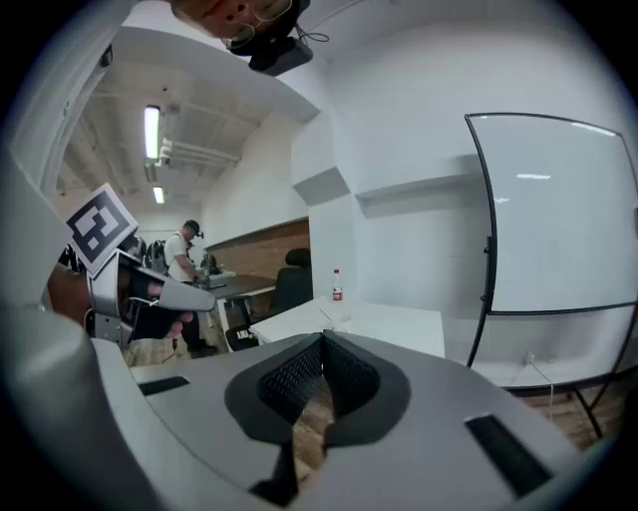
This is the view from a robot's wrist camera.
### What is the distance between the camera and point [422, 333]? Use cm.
Approx. 49 cm

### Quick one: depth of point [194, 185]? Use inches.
Approx. 123 in

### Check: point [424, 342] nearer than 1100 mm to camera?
Yes

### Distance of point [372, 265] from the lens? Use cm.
Approx. 107 cm

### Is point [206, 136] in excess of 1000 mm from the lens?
Yes

